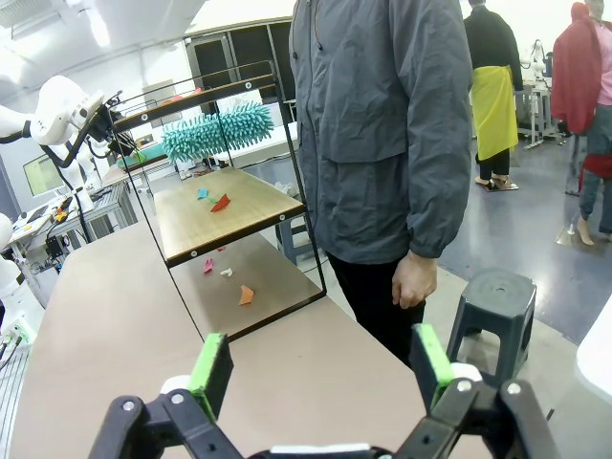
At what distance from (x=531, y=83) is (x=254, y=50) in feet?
16.700

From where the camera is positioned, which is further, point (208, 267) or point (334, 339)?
point (208, 267)

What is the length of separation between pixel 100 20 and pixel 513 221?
4.964 m

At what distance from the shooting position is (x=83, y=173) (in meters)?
2.288

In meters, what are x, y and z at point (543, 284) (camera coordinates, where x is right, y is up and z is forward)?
(1.250, -0.241, 1.508)

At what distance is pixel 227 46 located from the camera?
571.2 cm

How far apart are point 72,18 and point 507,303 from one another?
15.601 ft

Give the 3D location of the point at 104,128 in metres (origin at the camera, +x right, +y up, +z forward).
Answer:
(-0.495, 0.270, 0.713)

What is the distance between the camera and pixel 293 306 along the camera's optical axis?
21.03 inches

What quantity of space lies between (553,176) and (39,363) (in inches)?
142.78

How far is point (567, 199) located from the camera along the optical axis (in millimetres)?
2184

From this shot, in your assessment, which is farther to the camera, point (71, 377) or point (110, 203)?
point (110, 203)

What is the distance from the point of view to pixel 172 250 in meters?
0.435

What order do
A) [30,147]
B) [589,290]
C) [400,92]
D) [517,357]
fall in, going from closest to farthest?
[400,92]
[517,357]
[589,290]
[30,147]

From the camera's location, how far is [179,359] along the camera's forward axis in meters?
0.481

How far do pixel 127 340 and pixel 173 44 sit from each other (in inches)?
243.69

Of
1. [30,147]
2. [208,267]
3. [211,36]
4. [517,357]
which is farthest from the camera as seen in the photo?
[211,36]

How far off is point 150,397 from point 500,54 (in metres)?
2.874

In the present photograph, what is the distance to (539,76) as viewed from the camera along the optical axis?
331.2 cm

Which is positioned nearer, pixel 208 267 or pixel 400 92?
pixel 400 92

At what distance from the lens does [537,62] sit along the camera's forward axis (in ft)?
10.645

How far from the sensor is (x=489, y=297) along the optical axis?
1057 mm

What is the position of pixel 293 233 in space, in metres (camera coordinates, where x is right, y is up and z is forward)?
(-0.099, 0.037, 2.481)
